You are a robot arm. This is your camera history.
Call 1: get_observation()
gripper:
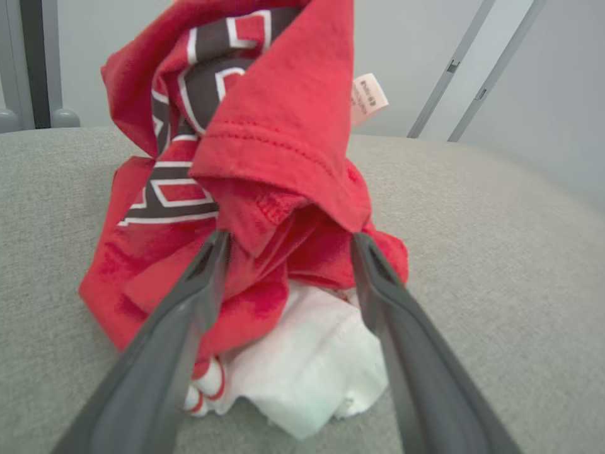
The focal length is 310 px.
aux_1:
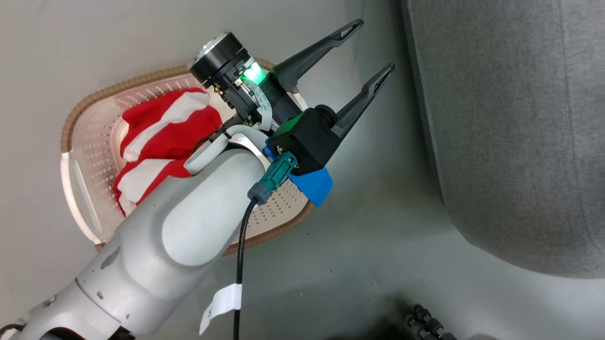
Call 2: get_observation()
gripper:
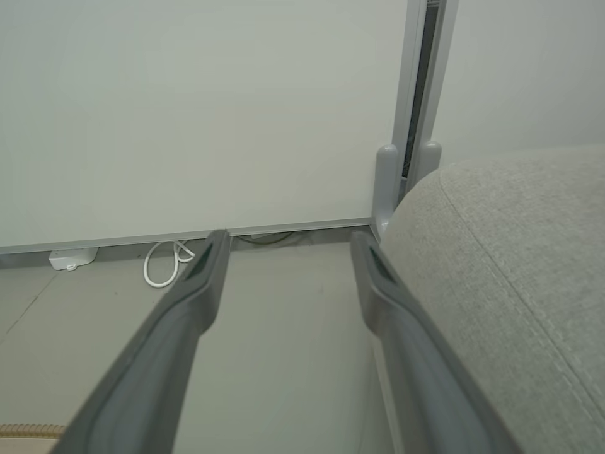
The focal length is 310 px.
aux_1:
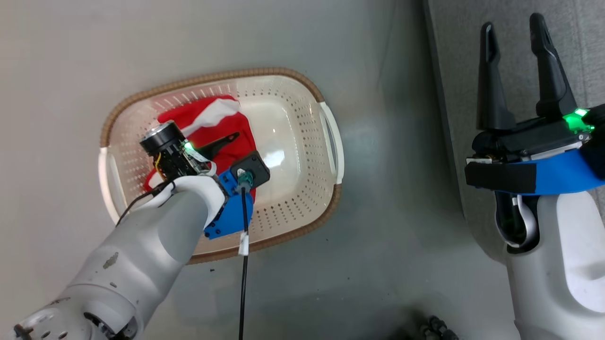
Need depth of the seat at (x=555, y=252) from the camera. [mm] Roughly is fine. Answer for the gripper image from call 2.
175 mm
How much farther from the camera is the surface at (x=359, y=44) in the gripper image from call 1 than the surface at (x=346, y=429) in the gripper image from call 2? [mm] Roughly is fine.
316 mm
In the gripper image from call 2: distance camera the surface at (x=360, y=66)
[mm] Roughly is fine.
486 mm
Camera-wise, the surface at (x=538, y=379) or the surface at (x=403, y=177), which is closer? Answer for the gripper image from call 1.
The surface at (x=538, y=379)
